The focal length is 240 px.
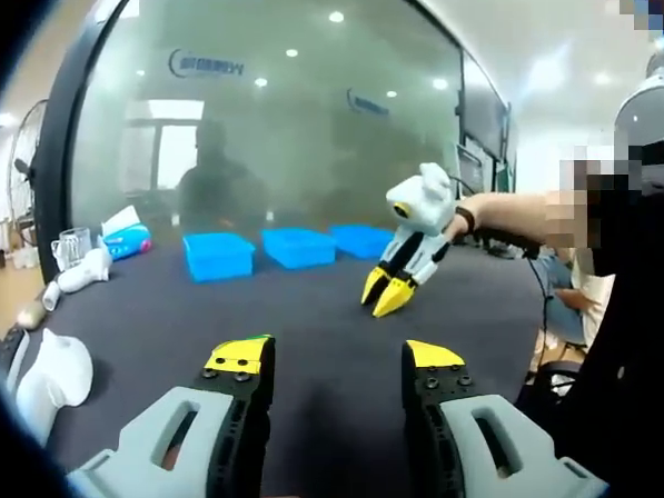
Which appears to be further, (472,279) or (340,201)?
(340,201)

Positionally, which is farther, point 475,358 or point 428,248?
point 428,248

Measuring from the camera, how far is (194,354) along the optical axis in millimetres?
187

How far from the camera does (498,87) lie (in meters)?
1.629

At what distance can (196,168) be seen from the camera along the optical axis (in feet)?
1.776

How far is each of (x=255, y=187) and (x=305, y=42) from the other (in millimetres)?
557

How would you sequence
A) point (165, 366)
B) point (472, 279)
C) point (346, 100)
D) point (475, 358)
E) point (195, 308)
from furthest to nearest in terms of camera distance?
point (346, 100) → point (472, 279) → point (195, 308) → point (475, 358) → point (165, 366)

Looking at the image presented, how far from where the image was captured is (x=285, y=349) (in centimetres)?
21.9

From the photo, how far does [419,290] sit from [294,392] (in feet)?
0.946

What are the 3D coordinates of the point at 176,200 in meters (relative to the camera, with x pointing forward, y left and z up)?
(0.530, 0.424, 0.127)

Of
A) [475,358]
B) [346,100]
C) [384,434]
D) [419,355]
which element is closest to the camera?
[419,355]

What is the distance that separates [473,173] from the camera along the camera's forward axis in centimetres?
88.8

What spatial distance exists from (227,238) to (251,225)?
0.682 feet

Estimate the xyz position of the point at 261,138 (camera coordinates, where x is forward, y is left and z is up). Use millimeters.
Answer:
(629, 212, 328)

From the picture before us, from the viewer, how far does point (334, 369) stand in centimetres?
19.4

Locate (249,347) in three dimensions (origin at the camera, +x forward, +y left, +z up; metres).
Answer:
(0.093, 0.036, -0.043)

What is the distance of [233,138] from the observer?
1.895 ft

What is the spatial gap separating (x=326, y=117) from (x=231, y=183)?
0.397 m

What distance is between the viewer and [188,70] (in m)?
0.425

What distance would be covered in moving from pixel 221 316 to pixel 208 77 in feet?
2.105

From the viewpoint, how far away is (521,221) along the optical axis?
262mm

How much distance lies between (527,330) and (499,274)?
0.280m

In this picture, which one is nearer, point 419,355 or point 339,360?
point 419,355
